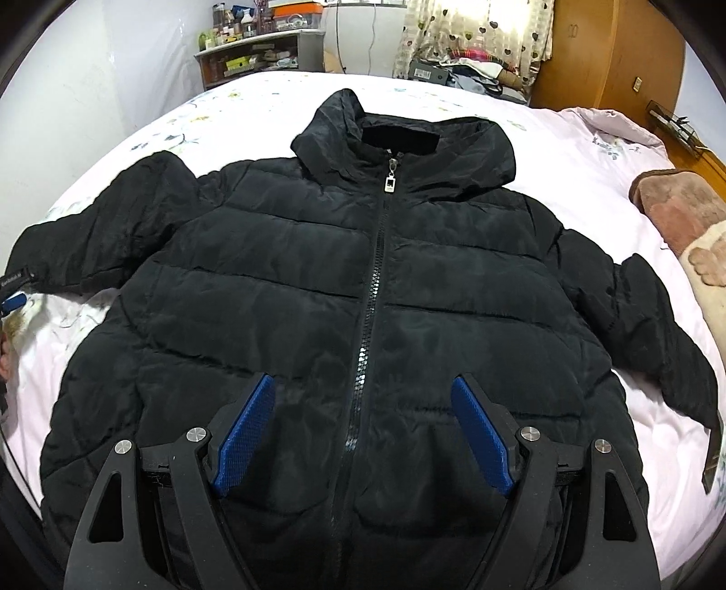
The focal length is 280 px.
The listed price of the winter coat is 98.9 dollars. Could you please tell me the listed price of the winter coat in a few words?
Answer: 98.9 dollars
Farther one, the black puffer jacket at 363,290 or the surface at 365,107?
Answer: the surface at 365,107
distance camera the surface at 134,249
Answer: ~7.7 in
From where the camera is, is the surface at 235,208 the more distant one compared to the surface at 223,90?
Answer: no
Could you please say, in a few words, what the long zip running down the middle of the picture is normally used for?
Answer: Fastening and opening a garment
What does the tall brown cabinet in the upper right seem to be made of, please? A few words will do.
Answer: Wood
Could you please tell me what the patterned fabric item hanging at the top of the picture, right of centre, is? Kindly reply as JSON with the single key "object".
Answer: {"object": "curtain"}
